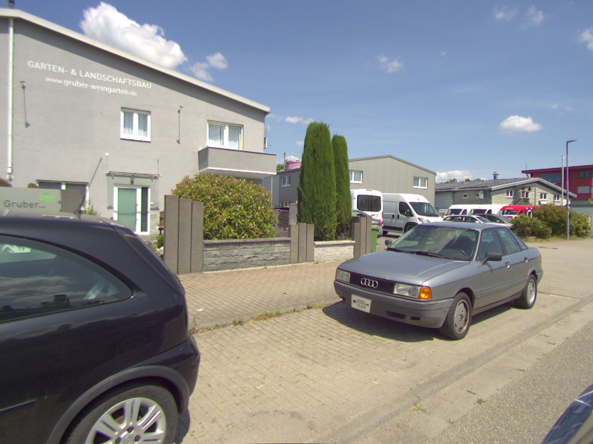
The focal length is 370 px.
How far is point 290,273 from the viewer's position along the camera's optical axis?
779 cm

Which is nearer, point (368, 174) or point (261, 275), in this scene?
point (261, 275)

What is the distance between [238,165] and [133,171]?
14.4ft

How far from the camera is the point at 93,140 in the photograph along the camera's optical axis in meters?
14.7

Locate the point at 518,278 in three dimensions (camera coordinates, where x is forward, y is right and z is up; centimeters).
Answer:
(564, 336, -83)

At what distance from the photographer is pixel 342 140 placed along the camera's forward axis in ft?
37.8

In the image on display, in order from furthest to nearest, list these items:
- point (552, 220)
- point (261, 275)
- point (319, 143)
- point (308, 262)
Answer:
1. point (552, 220)
2. point (319, 143)
3. point (308, 262)
4. point (261, 275)

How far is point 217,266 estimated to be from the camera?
7.99 m

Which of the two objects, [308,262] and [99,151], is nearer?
[308,262]

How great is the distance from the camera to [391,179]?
1584 inches

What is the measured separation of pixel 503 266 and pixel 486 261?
1.43ft

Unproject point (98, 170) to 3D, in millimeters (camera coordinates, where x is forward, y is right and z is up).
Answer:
(14806, -8044, 2029)

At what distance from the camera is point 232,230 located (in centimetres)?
852

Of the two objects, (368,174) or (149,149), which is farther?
(368,174)

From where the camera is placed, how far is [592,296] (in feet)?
23.8

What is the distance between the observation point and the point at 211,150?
15.6m

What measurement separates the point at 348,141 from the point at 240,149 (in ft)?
20.0

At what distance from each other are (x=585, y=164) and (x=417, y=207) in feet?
224

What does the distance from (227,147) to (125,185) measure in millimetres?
4878

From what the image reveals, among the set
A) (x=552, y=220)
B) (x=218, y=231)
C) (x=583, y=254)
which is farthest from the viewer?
(x=552, y=220)

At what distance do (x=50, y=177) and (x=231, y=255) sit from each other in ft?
33.2

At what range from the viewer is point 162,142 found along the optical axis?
1600cm

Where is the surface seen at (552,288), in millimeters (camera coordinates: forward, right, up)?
(7795, 5343, -1337)
